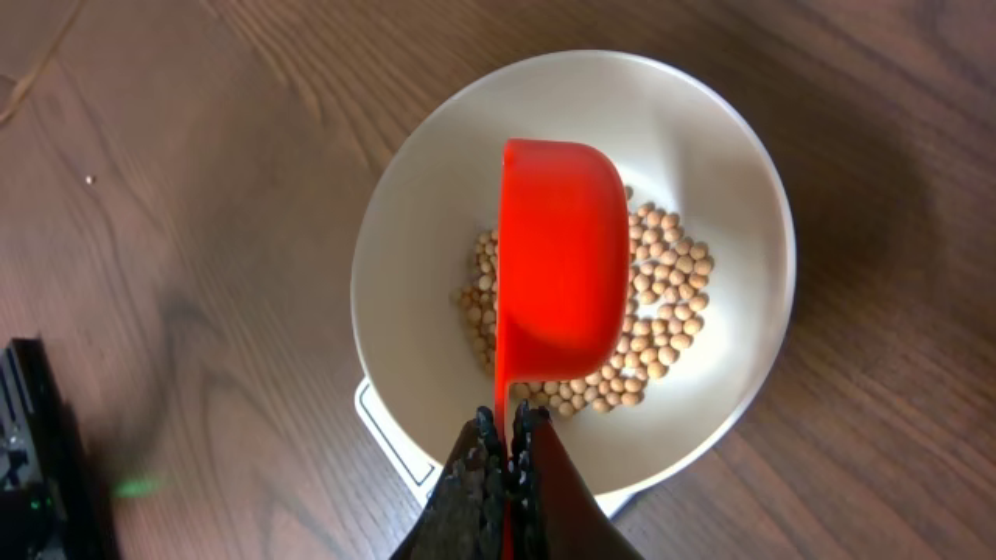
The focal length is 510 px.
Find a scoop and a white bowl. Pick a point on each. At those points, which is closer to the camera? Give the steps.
Scoop: pixel (562, 223), depth ≈ 10.1 cm
White bowl: pixel (613, 101), depth ≈ 20.4 cm
Comparison: 10.1 < 20.4
Answer: scoop
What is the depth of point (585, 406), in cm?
22.5
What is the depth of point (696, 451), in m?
0.148
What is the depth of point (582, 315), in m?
0.100
